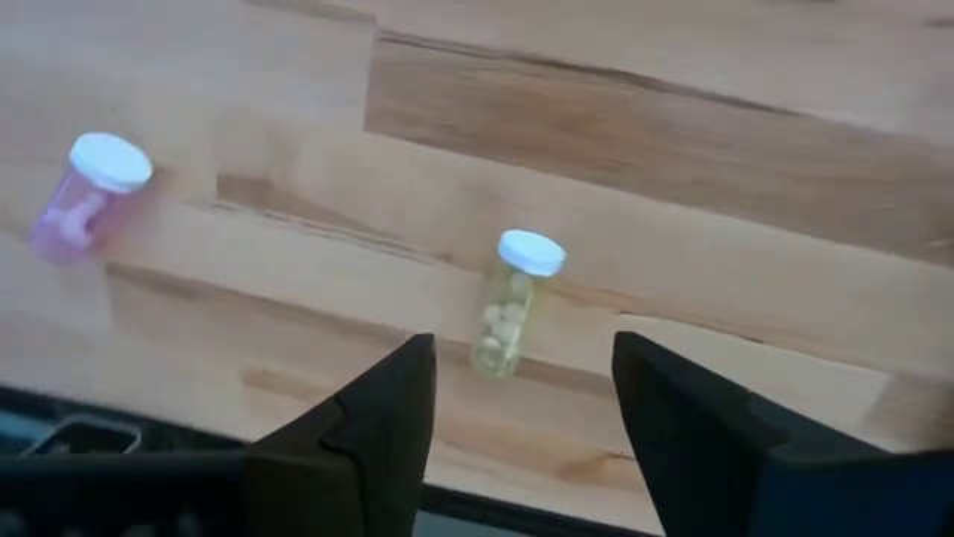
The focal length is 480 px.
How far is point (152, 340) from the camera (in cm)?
25.0
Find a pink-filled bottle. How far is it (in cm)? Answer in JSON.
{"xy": [111, 166], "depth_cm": 19.5}
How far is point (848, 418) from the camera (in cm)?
23.1
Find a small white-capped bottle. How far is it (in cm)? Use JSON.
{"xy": [531, 254], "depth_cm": 19.1}
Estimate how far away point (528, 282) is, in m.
0.218
